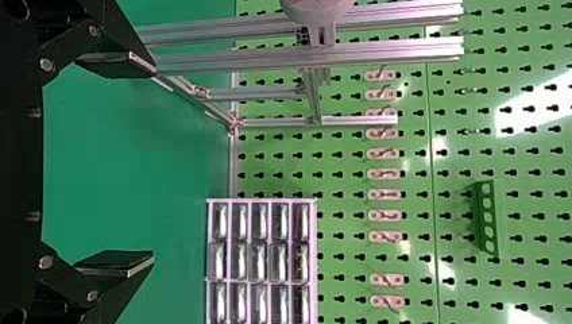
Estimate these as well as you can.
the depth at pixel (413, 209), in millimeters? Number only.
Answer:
690
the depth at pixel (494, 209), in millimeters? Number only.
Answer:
606
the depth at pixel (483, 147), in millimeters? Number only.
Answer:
682
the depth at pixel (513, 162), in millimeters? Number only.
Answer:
669
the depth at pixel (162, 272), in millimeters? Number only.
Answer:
455
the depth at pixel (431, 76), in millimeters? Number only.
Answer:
716
